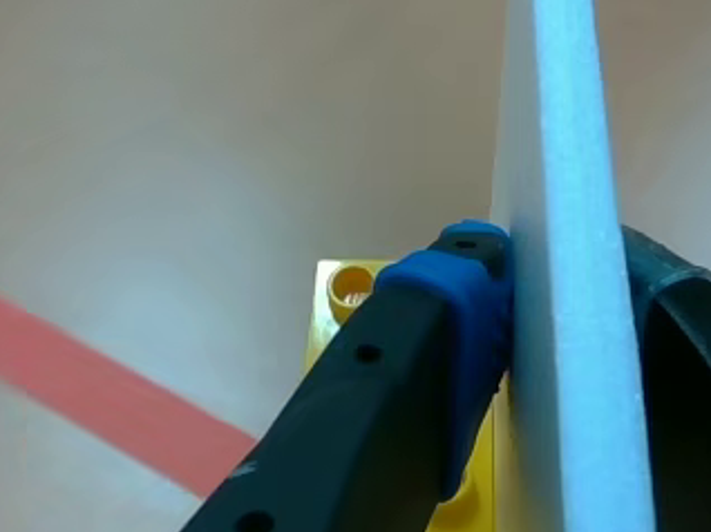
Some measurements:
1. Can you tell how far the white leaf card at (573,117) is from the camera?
3.6 inches
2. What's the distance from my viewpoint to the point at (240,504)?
2.8 inches
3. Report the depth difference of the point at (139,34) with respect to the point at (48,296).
3.1 inches
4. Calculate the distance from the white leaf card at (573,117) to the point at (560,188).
0.4 inches
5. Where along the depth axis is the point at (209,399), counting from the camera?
9.9 inches
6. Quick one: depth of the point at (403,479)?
3.5 inches
